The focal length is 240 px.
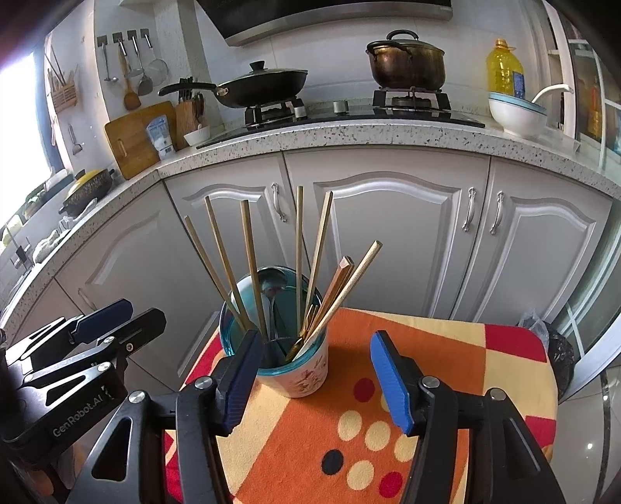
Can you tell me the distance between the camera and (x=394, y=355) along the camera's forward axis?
0.098 m

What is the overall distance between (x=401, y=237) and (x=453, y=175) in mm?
198

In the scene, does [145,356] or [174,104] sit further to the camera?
[174,104]

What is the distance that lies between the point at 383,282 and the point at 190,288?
0.681 m

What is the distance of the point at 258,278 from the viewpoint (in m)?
0.270

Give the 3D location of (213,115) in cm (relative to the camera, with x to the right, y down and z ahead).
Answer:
(-47.6, -76.3, 88.5)

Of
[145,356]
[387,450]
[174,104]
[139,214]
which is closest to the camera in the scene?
[387,450]

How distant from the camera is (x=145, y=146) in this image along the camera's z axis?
27.64 inches

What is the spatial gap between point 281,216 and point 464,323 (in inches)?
18.65

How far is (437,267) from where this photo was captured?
55.4 cm

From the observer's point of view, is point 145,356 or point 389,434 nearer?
point 389,434

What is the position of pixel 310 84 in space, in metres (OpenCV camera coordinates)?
(-0.009, -0.789, 0.759)

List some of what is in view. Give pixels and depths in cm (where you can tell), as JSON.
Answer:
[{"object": "cloth-covered small table", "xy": [446, 368], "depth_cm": 28.0}, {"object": "white bowl", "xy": [516, 113]}, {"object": "metal spoon", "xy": [272, 287], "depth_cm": 28.1}, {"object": "speckled counter", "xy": [349, 136], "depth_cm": 38.6}]

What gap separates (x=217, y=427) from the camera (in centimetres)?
6.4

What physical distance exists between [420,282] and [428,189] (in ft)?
0.884

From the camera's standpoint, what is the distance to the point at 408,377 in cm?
8.3

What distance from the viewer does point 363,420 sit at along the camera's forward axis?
0.257 metres

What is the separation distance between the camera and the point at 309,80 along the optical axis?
2.445 feet
